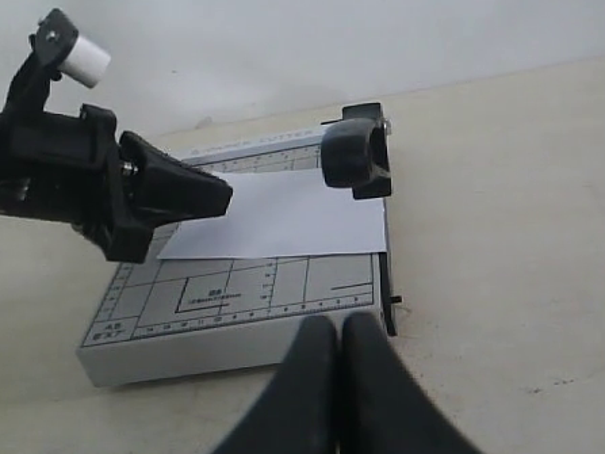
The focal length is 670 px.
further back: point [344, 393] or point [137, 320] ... point [137, 320]
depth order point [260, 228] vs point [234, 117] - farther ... point [234, 117]
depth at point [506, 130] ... 55.9 cm
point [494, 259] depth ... 42.9 cm
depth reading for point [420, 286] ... 42.6 cm
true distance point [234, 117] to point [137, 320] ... 35.3 cm
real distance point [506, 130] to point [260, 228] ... 24.2 cm
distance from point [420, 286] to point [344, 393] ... 33.4 cm
